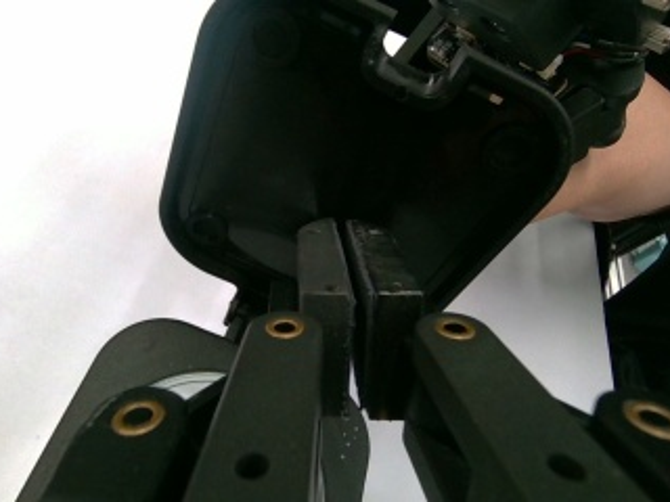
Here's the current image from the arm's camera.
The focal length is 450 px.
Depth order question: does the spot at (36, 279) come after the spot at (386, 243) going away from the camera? Yes
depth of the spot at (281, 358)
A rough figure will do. 7cm
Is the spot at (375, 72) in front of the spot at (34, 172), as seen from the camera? Yes
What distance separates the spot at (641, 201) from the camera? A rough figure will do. 20cm
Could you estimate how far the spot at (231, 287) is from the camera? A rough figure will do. 21cm
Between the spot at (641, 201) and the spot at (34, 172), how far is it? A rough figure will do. 27cm
